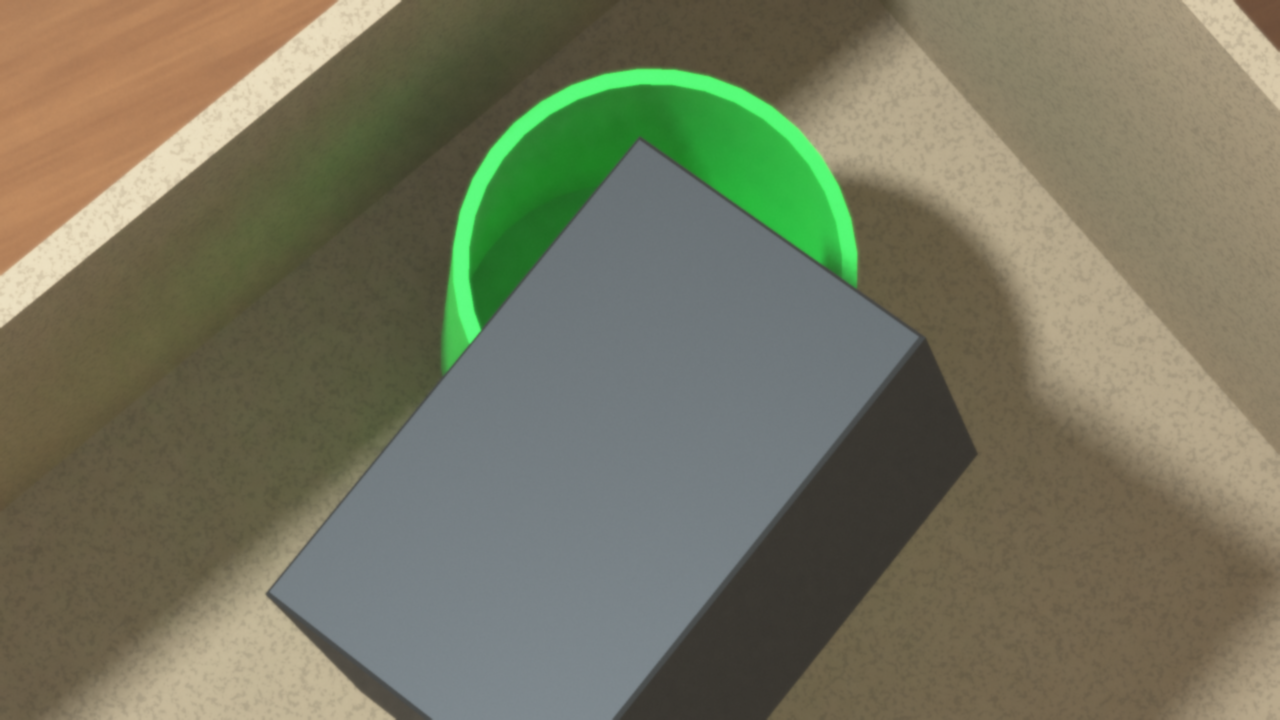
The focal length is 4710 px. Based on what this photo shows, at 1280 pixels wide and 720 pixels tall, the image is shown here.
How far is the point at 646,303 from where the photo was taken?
2.791ft

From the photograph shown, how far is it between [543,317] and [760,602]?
0.213 feet

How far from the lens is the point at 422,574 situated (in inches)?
33.16

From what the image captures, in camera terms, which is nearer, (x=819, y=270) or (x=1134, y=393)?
(x=819, y=270)

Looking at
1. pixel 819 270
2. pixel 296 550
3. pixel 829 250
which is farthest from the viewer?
pixel 296 550

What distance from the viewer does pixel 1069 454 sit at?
3.362 ft

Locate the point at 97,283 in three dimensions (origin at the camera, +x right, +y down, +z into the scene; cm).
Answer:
(-10.1, -1.4, 87.6)

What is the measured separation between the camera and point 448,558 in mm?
842

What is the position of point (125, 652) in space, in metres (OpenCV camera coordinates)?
(-0.110, 0.062, 1.004)

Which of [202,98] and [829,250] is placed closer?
[829,250]

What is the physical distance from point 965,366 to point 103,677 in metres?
0.198

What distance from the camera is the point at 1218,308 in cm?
98.9

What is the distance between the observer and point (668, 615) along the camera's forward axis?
0.830 metres

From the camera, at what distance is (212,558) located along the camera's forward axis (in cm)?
100.8

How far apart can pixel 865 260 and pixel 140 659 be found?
0.179 metres

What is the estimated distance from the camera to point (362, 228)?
3.357 feet

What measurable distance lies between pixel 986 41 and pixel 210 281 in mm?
172

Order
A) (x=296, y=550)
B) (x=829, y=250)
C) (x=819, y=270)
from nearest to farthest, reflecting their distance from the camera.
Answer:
(x=819, y=270) < (x=829, y=250) < (x=296, y=550)

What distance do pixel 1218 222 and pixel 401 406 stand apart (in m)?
0.186

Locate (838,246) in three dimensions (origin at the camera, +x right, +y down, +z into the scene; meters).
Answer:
(0.039, -0.022, 0.932)

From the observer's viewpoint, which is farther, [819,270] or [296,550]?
[296,550]

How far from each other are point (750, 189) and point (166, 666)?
16.1 cm

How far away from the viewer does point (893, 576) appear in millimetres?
1018
